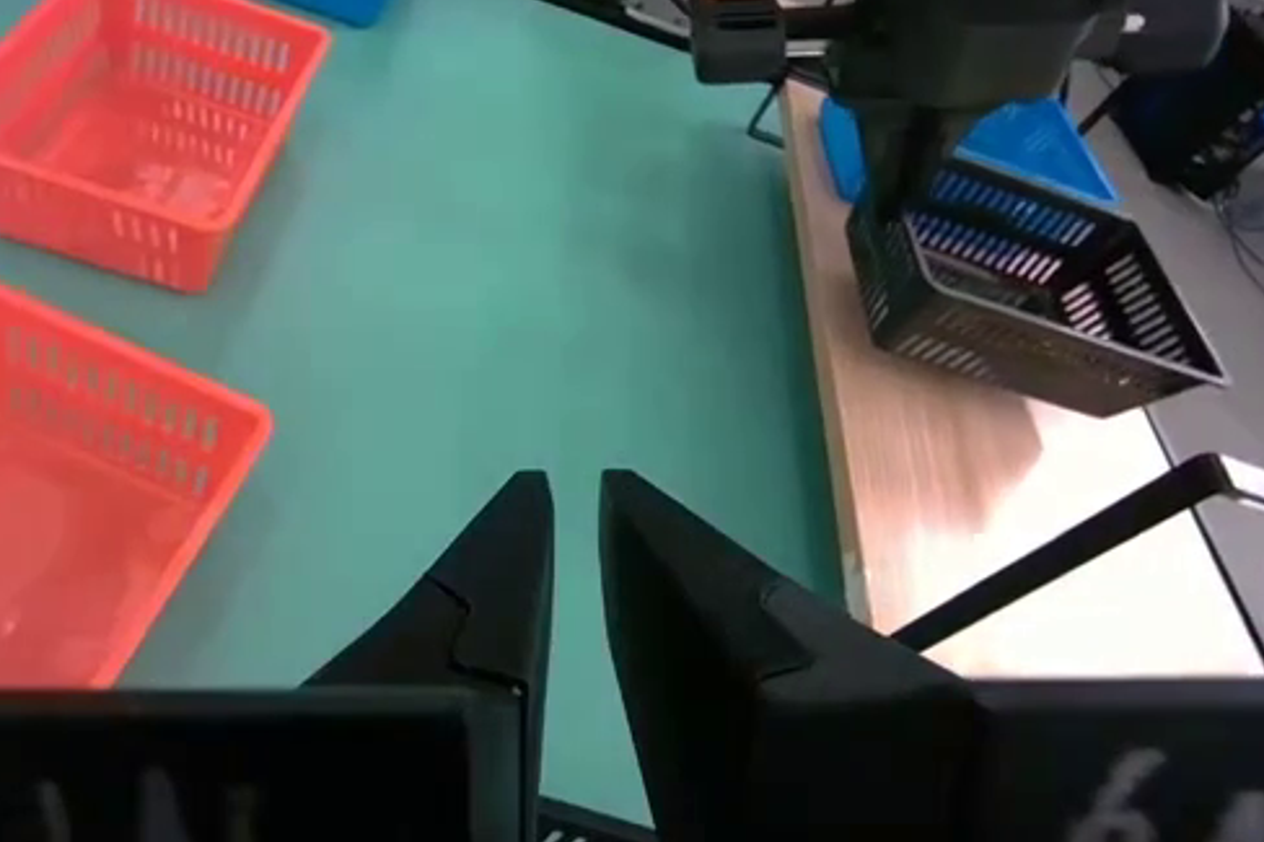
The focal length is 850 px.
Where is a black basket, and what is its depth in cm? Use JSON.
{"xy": [970, 270], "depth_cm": 45.9}
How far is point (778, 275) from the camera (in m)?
0.491
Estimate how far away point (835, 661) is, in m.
0.060
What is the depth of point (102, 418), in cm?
28.3
